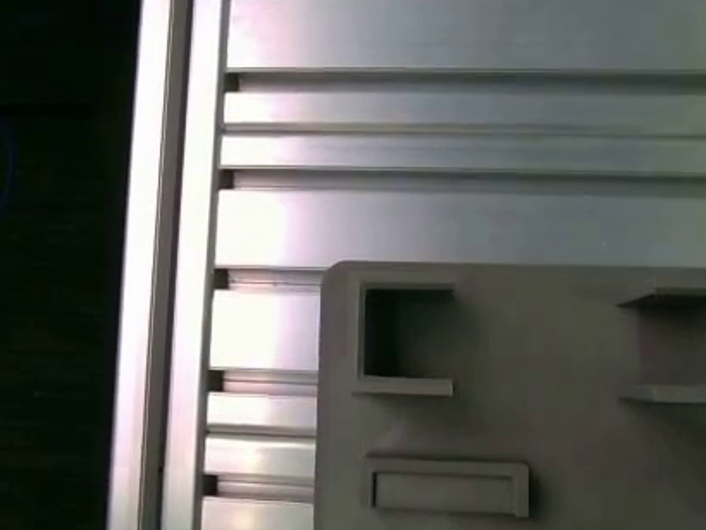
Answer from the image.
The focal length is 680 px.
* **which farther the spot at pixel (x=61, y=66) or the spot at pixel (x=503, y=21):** The spot at pixel (x=61, y=66).
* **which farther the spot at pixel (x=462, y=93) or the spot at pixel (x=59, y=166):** The spot at pixel (x=59, y=166).
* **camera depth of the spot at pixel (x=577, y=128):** 26.2 cm.
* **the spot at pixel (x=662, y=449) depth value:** 23.5 cm.
